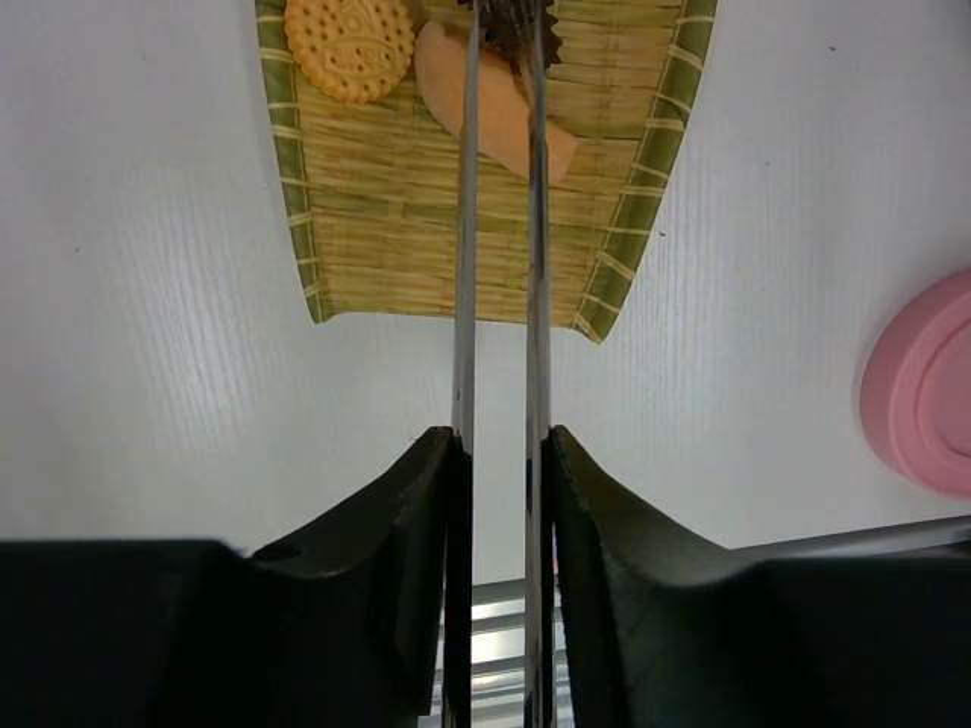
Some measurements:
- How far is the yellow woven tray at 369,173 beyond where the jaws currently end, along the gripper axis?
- 129 mm
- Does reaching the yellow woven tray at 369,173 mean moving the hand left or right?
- Left
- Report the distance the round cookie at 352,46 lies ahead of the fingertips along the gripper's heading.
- 152 mm
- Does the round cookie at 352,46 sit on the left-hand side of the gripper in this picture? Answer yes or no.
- Yes
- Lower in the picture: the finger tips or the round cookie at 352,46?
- The finger tips
